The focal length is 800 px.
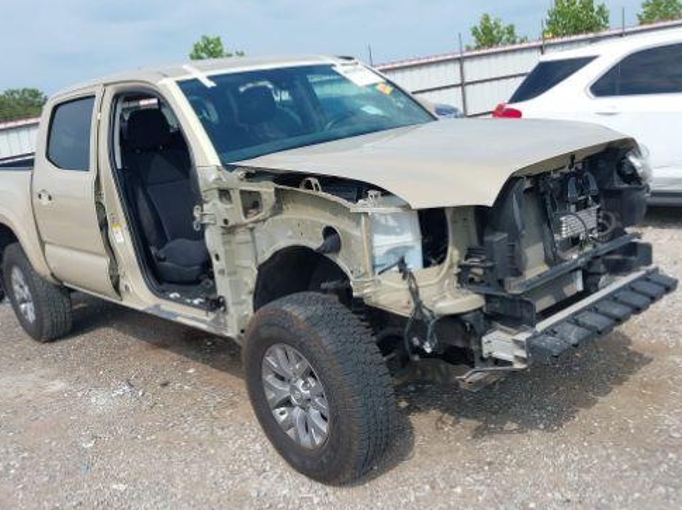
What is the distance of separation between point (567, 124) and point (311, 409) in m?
2.11

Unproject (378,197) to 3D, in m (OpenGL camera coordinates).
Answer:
(0.16, 0.25, -3.44)

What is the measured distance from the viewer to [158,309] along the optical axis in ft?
16.0

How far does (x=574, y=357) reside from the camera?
4.87 m

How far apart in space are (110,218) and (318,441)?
2201mm

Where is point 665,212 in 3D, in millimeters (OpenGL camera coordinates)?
(3301, 427, -8222)

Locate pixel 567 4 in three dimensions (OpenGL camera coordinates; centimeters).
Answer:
(879, 971, -3159)

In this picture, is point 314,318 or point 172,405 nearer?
point 314,318

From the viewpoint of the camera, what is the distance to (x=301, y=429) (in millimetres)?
3784

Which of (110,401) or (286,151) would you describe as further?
(110,401)

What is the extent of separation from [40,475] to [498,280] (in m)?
2.70

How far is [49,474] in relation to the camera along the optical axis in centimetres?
430

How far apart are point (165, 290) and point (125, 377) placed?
0.96 m

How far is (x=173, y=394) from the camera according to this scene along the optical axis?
5.14 m

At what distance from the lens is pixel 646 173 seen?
4.12m

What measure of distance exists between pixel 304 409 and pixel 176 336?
9.17 feet

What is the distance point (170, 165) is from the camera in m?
5.44

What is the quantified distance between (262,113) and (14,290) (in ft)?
10.9

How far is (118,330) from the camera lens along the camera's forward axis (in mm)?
6711

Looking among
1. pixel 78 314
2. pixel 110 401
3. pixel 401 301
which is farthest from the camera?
pixel 78 314

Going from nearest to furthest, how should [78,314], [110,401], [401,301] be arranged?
[401,301]
[110,401]
[78,314]

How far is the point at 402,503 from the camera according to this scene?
358cm

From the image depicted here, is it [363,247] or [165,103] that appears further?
[165,103]
